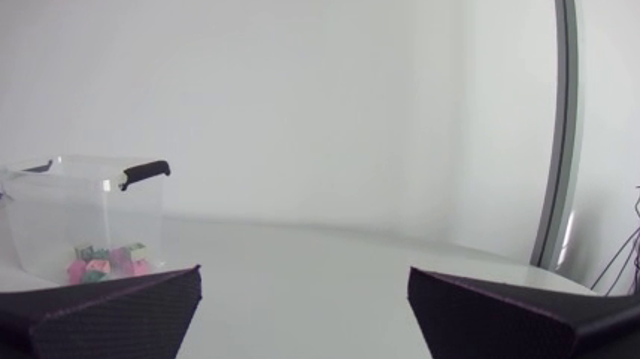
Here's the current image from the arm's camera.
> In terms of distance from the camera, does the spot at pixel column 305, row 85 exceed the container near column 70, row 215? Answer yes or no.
yes
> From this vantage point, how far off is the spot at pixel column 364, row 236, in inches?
30.1 inches
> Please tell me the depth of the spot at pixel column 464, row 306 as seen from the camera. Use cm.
7.0 centimetres
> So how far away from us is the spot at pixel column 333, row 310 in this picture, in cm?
44.7 centimetres
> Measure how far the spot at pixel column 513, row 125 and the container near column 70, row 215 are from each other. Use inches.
38.3 inches
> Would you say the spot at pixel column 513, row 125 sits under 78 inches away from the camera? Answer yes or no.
yes
